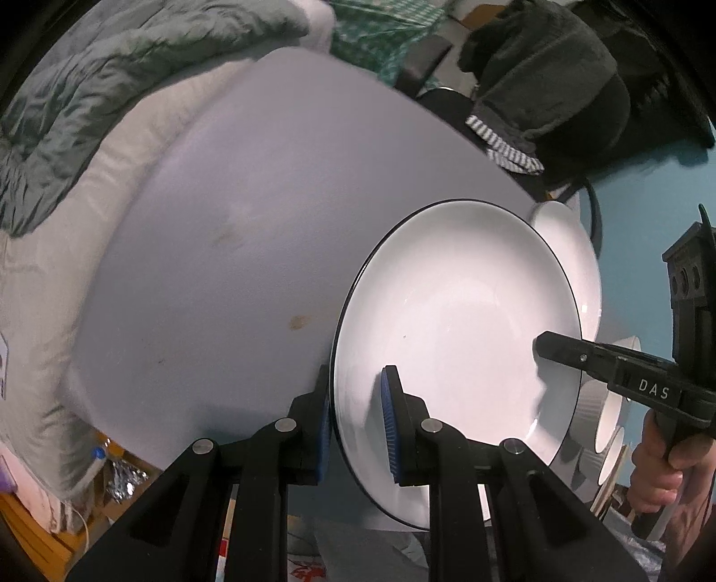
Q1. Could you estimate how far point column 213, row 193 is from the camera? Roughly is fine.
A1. 16 cm

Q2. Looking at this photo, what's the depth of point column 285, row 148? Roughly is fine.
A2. 18 cm

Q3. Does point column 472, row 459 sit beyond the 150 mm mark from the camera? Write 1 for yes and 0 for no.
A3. 0

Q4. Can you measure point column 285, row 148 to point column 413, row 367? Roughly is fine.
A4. 17 cm

